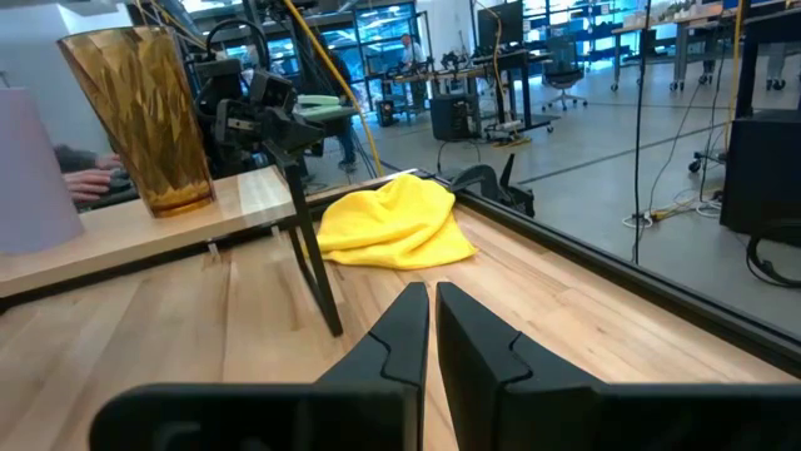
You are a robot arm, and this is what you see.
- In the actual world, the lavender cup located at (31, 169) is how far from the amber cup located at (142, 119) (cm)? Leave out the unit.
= 9.5
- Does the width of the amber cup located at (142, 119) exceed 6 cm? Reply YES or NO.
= YES
